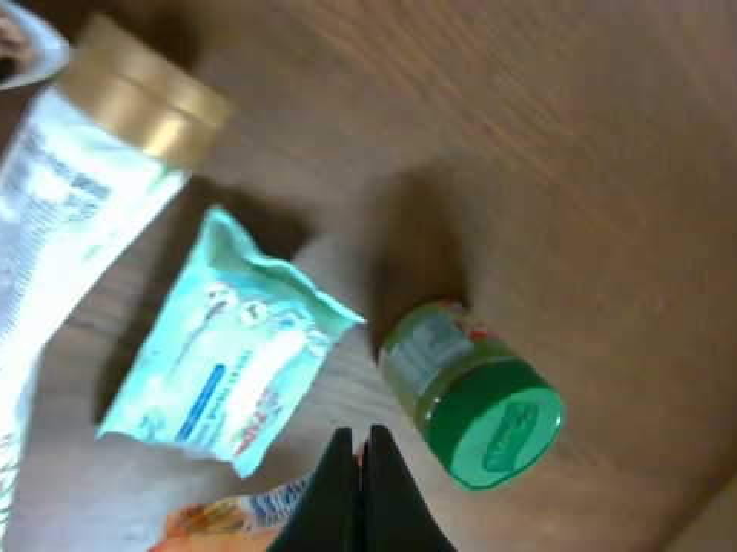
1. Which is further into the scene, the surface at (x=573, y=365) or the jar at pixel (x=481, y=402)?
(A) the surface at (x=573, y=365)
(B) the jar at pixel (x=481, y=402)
A
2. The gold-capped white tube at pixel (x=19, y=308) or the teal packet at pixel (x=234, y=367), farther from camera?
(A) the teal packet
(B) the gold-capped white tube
A
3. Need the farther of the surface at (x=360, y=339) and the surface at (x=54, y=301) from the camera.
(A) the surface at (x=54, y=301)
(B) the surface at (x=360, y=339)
B
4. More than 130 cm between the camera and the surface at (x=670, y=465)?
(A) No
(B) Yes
A
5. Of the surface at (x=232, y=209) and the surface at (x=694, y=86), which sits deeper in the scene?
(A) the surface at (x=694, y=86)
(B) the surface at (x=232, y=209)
A
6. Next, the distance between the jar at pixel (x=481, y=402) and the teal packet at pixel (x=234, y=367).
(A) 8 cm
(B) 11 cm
B
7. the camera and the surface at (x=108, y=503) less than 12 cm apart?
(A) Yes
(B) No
B
